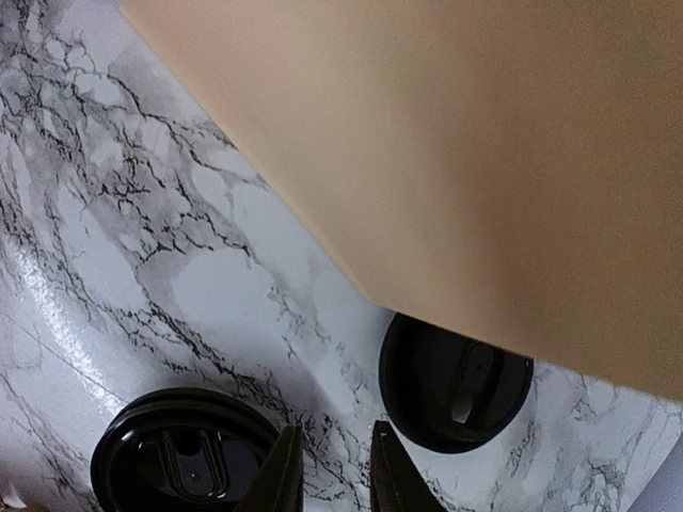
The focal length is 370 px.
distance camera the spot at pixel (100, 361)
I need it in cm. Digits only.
14.8
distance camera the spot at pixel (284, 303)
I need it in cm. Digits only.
16.7
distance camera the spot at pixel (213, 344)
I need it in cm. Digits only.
16.0
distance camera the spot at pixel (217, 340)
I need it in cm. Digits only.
16.0
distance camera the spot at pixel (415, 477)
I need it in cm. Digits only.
6.6
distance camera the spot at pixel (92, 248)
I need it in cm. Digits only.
14.9
